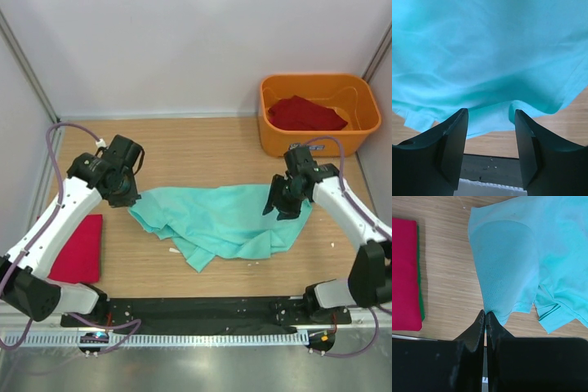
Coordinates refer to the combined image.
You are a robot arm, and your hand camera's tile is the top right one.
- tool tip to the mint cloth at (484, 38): 4 inches
